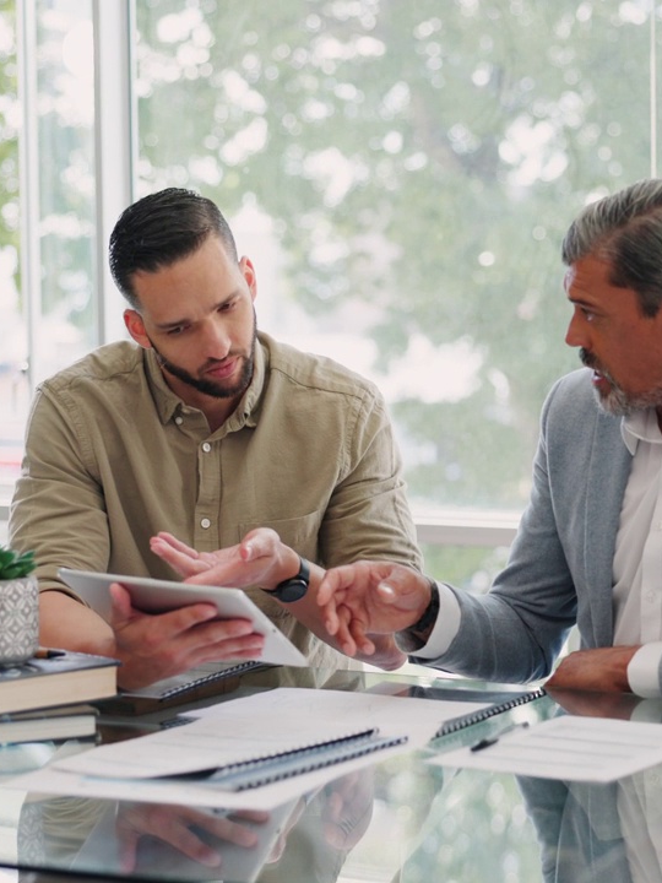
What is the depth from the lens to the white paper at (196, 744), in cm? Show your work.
Edges: (54, 766), (375, 728)
Physical span across the view ≈ 31.5 cm
Apparent span = √((375 - 54)² + (766 - 728)²) = 323 px
Focal length ≈ 1540 px
Depth = focal length × physical span / apparent span = 1540 × 31.5 / 323 = 150.2 cm
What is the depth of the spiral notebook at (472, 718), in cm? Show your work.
Edges: (413, 695), (546, 695)
Physical span across the view ≈ 15.3 cm
Apparent span = 546 - 413 = 133 px
Depth = focal length × physical span / apparent span = 1540 × 15.3 / 133 = 177.2 cm
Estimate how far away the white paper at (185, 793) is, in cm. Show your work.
Edges: (0, 782), (395, 759)
Physical span across the view ≈ 34.8 cm
Apparent span = √((395 - 0)² + (782 - 759)²) = 396 px
Depth = focal length × physical span / apparent span = 1540 × 34.8 / 396 = 135.3 cm
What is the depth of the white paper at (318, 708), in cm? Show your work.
Edges: (196, 710), (464, 719)
Physical span across the view ≈ 29.6 cm
Apparent span = √((464 - 196)² + (719 - 710)²) = 268 px
Depth = focal length × physical span / apparent span = 1540 × 29.6 / 268 = 170.1 cm
